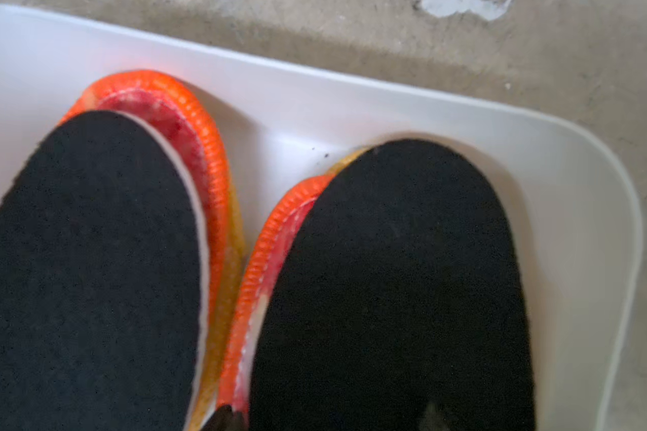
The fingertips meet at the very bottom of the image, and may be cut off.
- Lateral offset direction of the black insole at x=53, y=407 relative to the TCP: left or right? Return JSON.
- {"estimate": "left"}
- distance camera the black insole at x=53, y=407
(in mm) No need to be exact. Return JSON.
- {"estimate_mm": 96}
